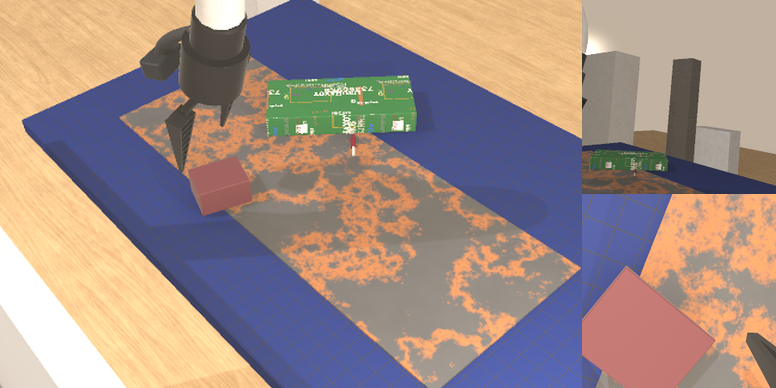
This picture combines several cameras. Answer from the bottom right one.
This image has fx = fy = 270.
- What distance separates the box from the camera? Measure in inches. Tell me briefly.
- 6.0 in, roughly.
